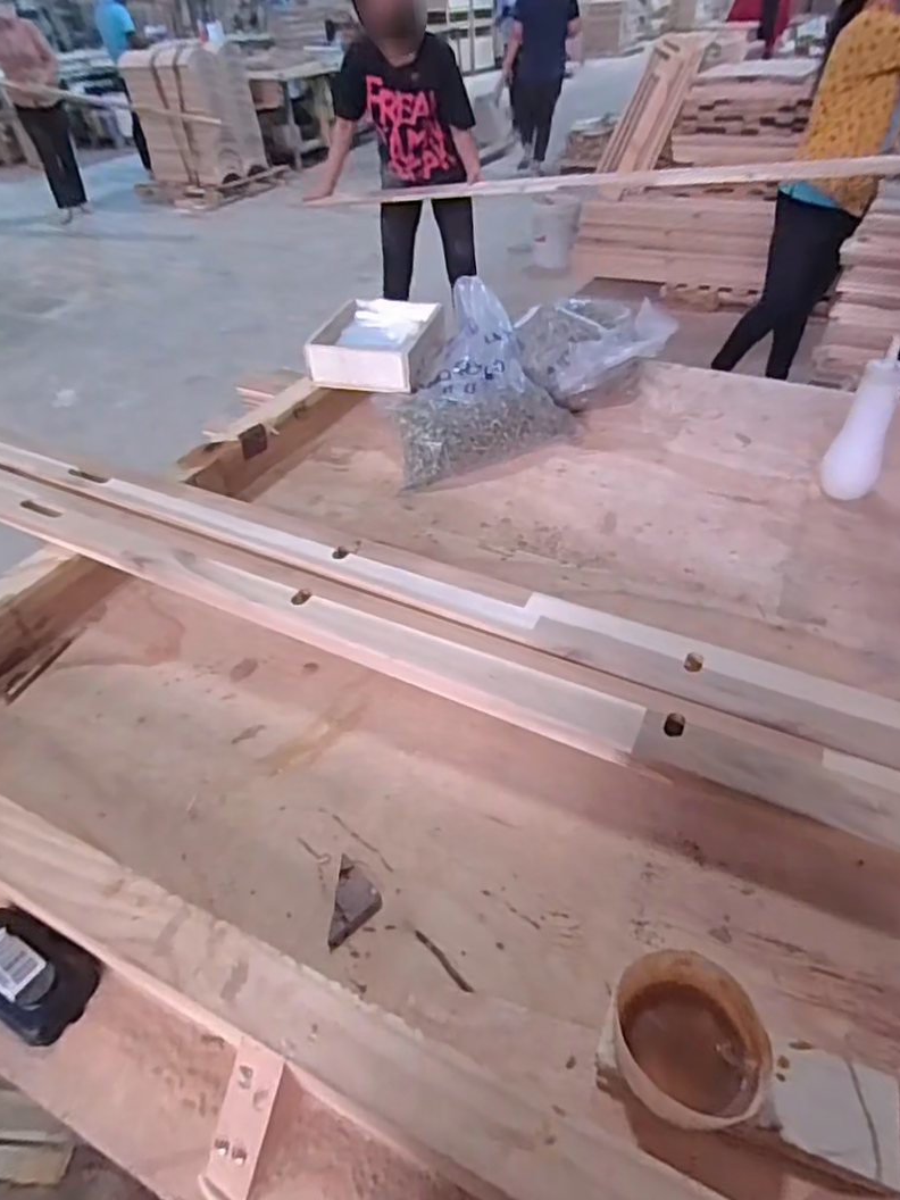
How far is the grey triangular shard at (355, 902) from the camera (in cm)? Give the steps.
Edge pixels: (344, 854), (330, 950)
Actual size ≈ 7.1 cm
Apparent size = √((344 - 330)² + (950 - 854)²) = 97 px
Focal length ≈ 690 px
Distance = focal length · actual size / apparent size = 690 · 7.1 / 97 = 50.5 cm
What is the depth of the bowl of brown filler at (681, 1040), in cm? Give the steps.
Edge pixels: (690, 951), (690, 1130)
Actual size ≈ 10.7 cm
Apparent size = 1130 - 951 = 179 px
Distance = focal length · actual size / apparent size = 690 · 10.7 / 179 = 41.2 cm
